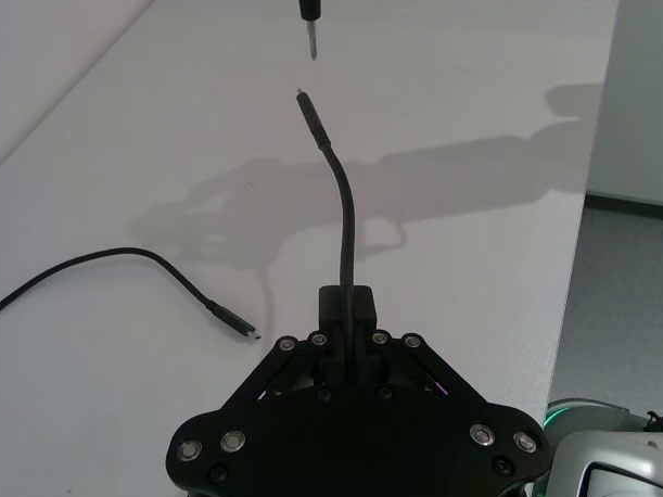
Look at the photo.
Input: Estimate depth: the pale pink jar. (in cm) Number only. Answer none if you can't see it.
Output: none
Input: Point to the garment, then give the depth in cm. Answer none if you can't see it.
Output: none
